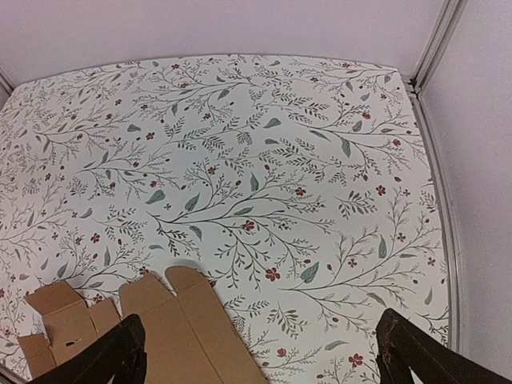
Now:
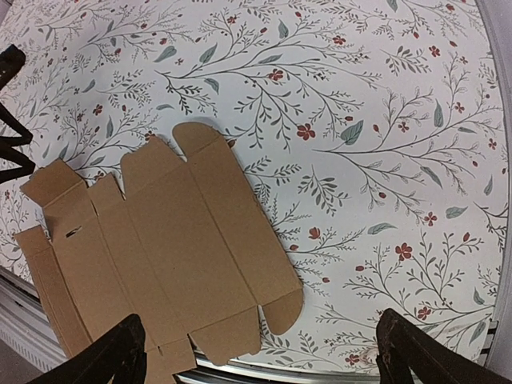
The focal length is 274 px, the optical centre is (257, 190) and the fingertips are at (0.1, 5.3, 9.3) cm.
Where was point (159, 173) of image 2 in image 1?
[153, 304]
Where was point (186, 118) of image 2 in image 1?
[175, 259]
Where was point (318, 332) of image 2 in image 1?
out of view
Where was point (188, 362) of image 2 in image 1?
out of view
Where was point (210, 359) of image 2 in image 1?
out of view
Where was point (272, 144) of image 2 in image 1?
[245, 285]
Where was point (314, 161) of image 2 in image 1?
[279, 297]
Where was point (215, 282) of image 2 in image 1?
out of view
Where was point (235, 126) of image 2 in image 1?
[216, 270]
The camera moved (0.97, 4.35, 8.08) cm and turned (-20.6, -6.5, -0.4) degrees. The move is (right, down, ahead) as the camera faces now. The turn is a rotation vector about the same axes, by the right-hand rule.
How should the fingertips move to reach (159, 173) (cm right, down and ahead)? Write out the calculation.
Same point in image 1: (153, 304)
Lens distortion: too large to triangulate
Depth ≈ 29.5 cm
Right of the camera ≈ -11.0 cm
Down from the camera ≈ -1.9 cm
Offset = (right, down, depth) − fingertips = (-11.0, -1.9, 29.5) − (0.1, 5.3, 9.3) = (-11.1, -7.2, 20.2) cm
Between the fingers? no
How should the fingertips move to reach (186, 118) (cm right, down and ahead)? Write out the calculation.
Same point in image 1: (175, 259)
Lens distortion: too large to triangulate
Depth ≈ 29.9 cm
Right of the camera ≈ -8.1 cm
Down from the camera ≈ -8.3 cm
Offset = (right, down, depth) − fingertips = (-8.1, -8.3, 29.9) − (0.1, 5.3, 9.3) = (-8.2, -13.6, 20.6) cm
Between the fingers? no
